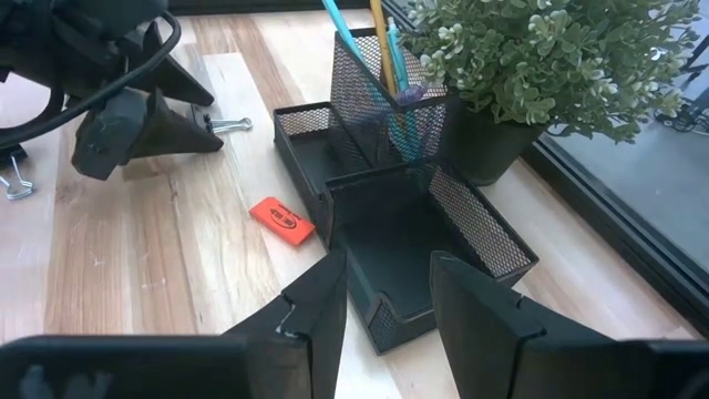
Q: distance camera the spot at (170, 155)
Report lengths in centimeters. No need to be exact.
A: about 30cm
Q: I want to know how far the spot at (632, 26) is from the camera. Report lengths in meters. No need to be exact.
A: about 0.20m
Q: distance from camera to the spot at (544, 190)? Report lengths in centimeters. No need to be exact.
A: about 34cm
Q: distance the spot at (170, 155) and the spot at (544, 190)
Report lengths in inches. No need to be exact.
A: about 13in
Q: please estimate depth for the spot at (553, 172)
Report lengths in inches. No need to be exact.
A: about 13in
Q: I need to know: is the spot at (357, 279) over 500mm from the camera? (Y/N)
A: N
